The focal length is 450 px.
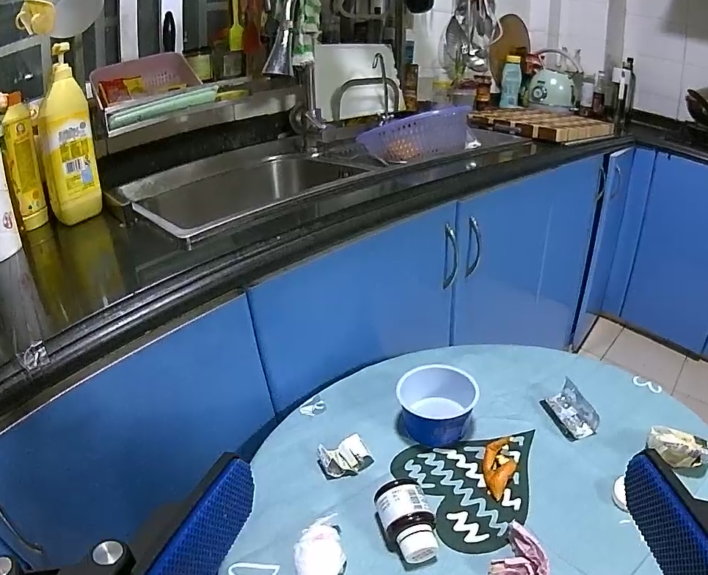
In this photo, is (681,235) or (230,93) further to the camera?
(681,235)

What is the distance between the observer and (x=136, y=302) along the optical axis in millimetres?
391

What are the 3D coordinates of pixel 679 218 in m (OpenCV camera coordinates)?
(1.107, -0.273, 1.266)

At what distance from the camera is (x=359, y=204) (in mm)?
564

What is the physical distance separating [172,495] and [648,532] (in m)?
0.499

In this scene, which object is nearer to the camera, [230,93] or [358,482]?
[358,482]

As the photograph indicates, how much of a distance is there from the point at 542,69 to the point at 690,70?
0.728m

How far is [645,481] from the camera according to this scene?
8.2 cm

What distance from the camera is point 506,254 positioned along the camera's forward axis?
0.848 metres

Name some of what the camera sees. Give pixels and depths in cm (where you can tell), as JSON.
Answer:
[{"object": "clear packet", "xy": [570, 411]}, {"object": "blue bowl", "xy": [438, 403]}, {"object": "pink crumpled wrapper", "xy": [524, 561], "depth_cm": 29.3}, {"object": "white tissue wad", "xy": [317, 561], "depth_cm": 31.5}, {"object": "beige wrapper", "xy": [679, 447], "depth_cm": 34.6}, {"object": "orange peel", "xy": [499, 462], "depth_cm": 40.3}]

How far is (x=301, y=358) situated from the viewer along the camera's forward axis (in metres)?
0.551

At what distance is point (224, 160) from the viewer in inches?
36.03

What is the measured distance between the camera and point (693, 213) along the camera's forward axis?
1.217 m

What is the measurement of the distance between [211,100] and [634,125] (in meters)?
1.778

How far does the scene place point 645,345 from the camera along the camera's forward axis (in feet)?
4.829

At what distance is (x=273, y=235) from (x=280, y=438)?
222 millimetres

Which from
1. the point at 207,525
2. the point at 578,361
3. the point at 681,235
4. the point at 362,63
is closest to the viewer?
the point at 207,525

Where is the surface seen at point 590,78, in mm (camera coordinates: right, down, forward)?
(918, -892, 1532)
